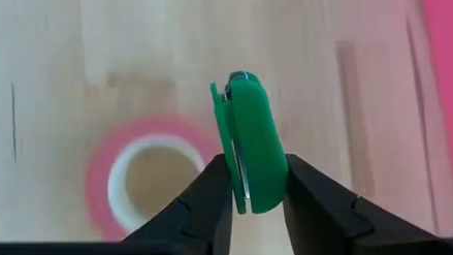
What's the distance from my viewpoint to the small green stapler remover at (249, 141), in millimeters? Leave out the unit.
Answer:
88
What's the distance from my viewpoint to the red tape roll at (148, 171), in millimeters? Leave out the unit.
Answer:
164
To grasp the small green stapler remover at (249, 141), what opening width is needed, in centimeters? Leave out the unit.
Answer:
1.5
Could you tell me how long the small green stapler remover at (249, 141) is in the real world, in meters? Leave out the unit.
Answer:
0.039
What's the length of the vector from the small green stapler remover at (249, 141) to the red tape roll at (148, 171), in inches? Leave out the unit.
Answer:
3.6
